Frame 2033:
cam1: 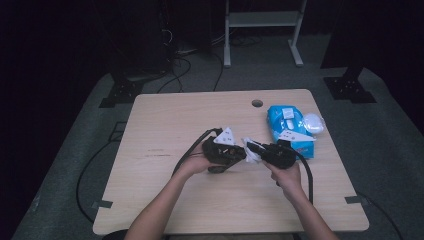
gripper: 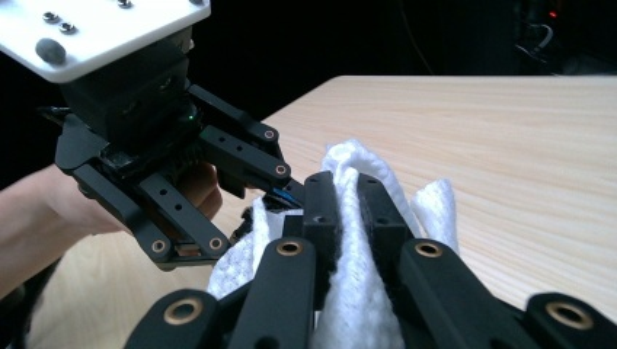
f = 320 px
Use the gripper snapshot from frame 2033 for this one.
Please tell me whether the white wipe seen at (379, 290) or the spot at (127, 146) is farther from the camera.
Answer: The spot at (127, 146).
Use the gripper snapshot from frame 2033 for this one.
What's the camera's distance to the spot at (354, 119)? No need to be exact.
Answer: 462 mm.
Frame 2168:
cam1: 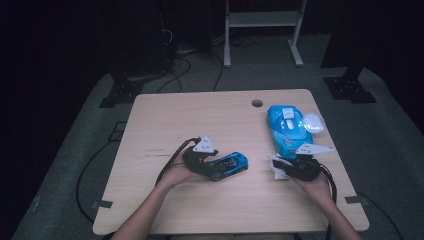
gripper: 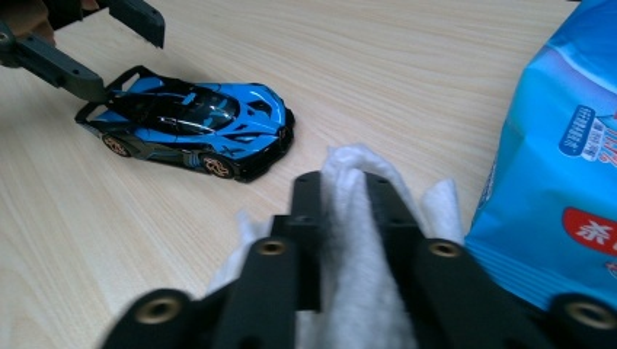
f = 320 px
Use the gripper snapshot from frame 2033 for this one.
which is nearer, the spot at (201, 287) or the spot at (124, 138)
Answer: The spot at (124, 138).
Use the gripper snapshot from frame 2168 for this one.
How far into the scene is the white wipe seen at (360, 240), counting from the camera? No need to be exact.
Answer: 80 mm.
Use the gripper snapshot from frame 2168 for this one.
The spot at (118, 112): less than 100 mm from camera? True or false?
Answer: False.
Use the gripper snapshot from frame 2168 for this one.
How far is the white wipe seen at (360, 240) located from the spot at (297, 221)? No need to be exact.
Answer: 18 mm.
